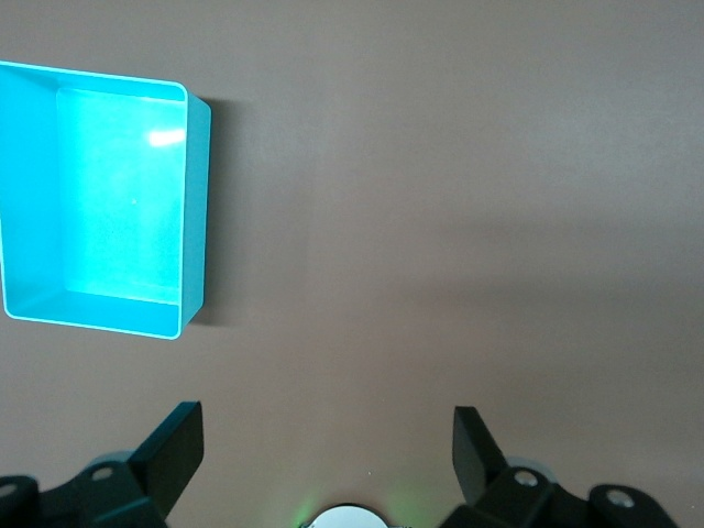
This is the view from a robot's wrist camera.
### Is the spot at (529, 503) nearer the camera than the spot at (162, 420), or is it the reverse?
The spot at (529, 503)

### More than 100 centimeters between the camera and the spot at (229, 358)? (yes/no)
No

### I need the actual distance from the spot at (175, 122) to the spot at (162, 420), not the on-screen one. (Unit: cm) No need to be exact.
48 centimeters

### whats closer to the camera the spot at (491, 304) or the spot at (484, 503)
The spot at (484, 503)

